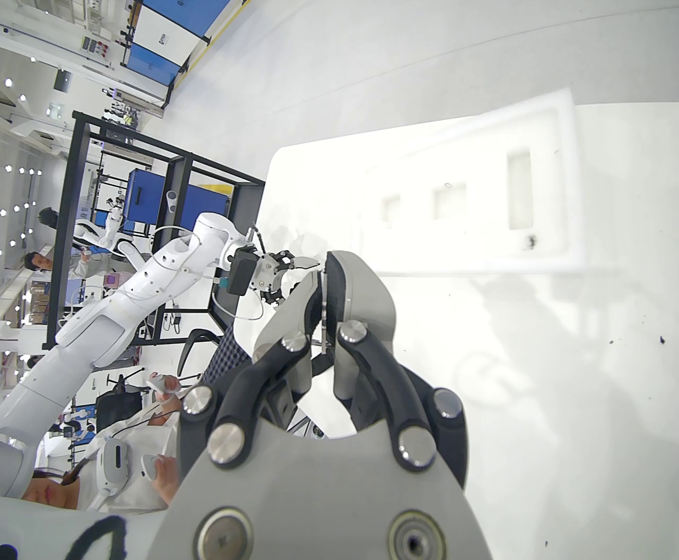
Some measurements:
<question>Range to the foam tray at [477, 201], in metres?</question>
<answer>The foam tray at [477, 201] has a depth from the camera of 0.32 metres.</answer>
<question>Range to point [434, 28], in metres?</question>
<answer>Point [434, 28] has a depth from the camera of 1.06 metres.</answer>
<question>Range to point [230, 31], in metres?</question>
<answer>Point [230, 31] has a depth from the camera of 2.93 metres.</answer>
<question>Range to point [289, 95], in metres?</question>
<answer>Point [289, 95] has a depth from the camera of 1.79 metres.</answer>
